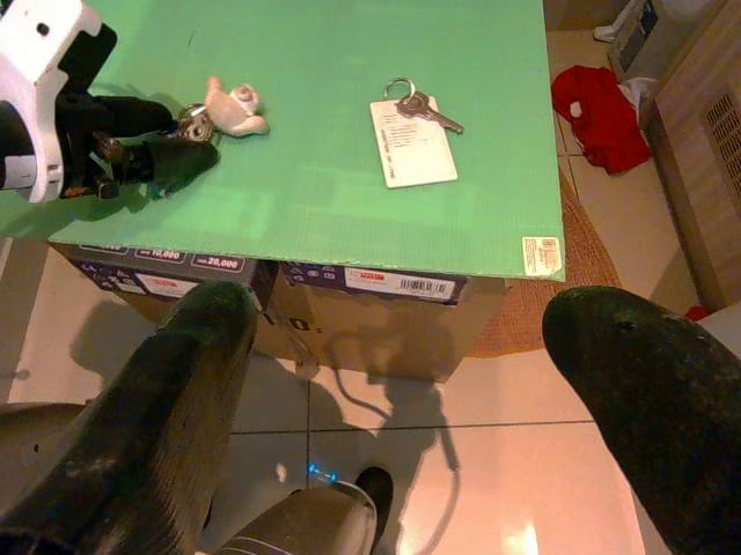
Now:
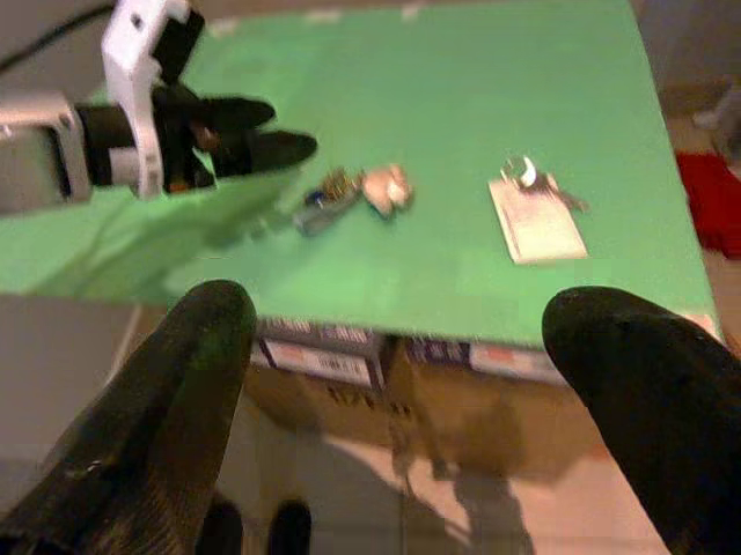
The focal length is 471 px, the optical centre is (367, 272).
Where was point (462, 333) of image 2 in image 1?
[335, 259]
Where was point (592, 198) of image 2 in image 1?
[469, 120]
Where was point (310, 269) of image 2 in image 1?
[179, 193]
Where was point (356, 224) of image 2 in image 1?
[229, 143]
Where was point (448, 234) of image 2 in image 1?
[326, 155]
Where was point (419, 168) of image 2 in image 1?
[299, 81]
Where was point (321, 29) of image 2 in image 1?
out of view
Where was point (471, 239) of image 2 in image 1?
[349, 162]
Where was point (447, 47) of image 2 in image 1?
out of view
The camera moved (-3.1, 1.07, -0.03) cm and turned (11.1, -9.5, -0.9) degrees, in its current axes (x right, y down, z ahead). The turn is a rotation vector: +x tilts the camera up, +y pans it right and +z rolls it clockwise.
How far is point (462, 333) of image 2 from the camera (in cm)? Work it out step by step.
In image 1: (335, 259)
Lens distortion: small
Without the rotation = (335, 259) rotated by (-11.1, 9.5, 0.9) degrees = (413, 351)
Shift in x = 413 - 462 = -49 px
Pixels from centre = 413 - 367 = 46 px
Depth = (focal length · move right - pixels from centre · move ahead) / shift = (471 · (-3.1) - 46 · (-0.03)) / (-49) = (-1460.1 - (-1.38)) / (-49) = -1458.72 / (-49) = 29.8 cm
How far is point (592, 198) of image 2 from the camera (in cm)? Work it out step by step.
In image 1: (469, 120)
Lens distortion: small
Without the rotation = (469, 120) rotated by (-11.1, 9.5, 0.9) degrees = (550, 213)
Shift in x = 550 - 592 = -42 px
Pixels from centre = 550 - 367 = 183 px
Depth = (focal length · move right - pixels from centre · move ahead) / shift = (471 · (-3.1) - 183 · (-0.03)) / (-42) = (-1460.1 - (-5.49)) / (-42) = -1454.61 / (-42) = 34.6 cm
